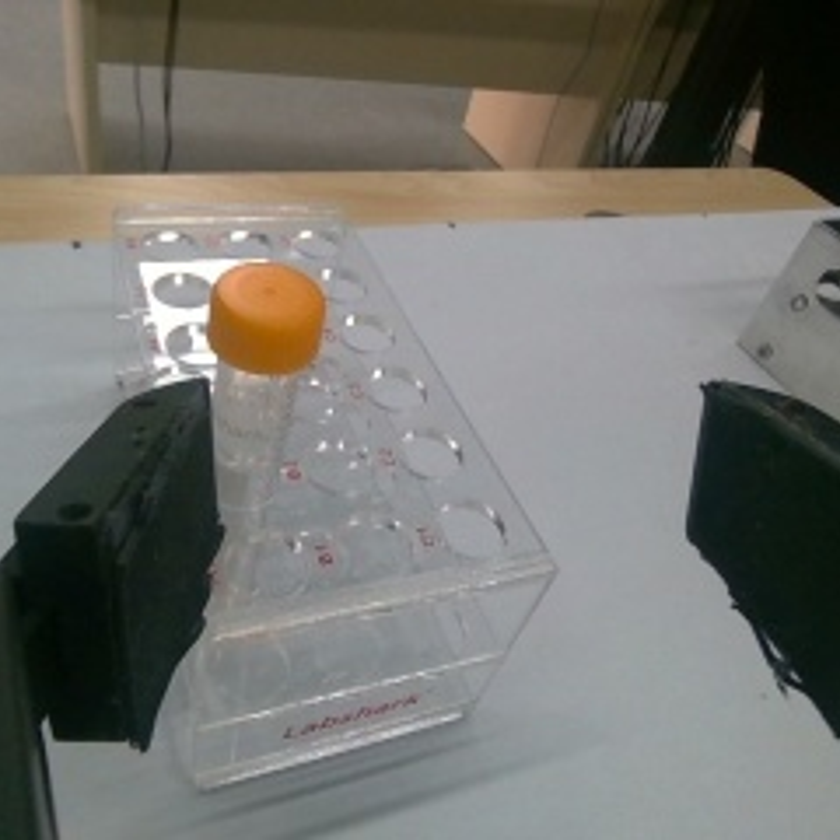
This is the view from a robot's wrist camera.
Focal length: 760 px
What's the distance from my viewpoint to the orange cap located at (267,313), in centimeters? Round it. 13 cm.
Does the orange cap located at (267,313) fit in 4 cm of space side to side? Yes.
